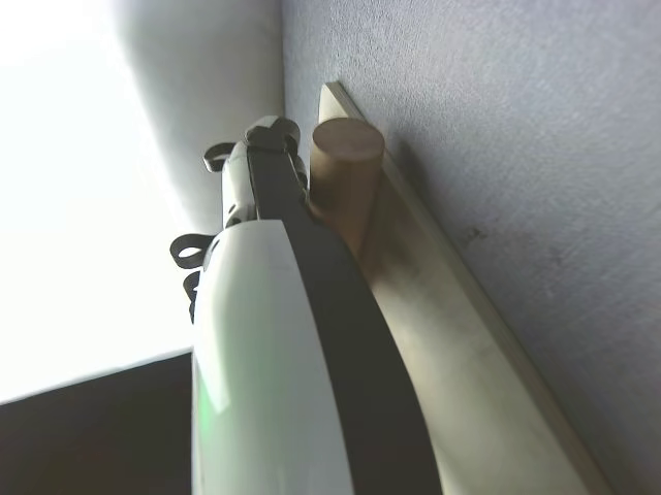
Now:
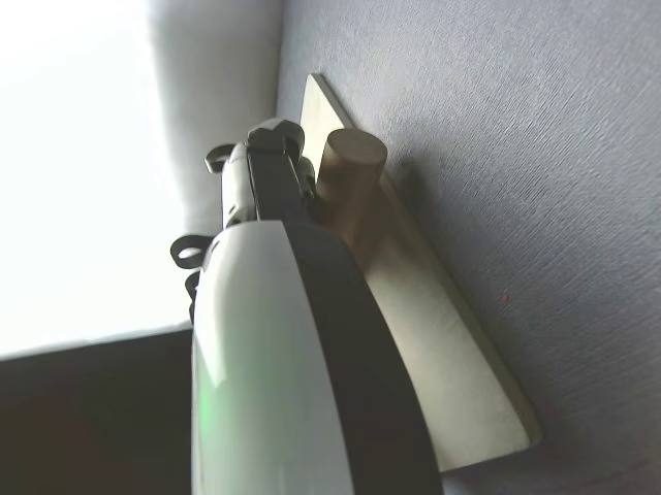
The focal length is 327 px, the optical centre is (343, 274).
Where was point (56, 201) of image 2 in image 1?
[63, 240]
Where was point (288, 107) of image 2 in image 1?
[298, 112]
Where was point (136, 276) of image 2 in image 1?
[159, 300]
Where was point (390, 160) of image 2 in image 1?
[449, 216]
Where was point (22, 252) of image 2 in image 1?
[40, 292]
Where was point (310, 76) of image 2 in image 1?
[325, 85]
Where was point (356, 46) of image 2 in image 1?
[388, 51]
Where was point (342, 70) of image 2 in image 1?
[368, 81]
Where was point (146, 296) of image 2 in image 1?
[172, 316]
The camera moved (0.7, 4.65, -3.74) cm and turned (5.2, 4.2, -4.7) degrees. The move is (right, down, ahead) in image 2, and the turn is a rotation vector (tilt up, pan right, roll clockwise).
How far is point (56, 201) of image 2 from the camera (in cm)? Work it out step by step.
Match in image 1: (63, 240)
Lens distortion: too large to triangulate
Estimated depth ~ 32.3 cm
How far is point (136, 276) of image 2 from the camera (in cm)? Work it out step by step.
Match in image 1: (159, 300)
Lens distortion: small
Without the rotation = (159, 300) rotated by (-5.2, -4.2, 4.7) degrees = (121, 315)
Shift in y = 315 - 276 = 39 px
Pixels from centre = 315 - 274 = 41 px
Depth = (focal length * move down - pixels from centre * move ahead) / shift = (327 * 4.65 - 41 * (-3.74)) / 39 = (1520.55 - (-153.34)) / 39 = 1673.89 / 39 = 42.9 cm
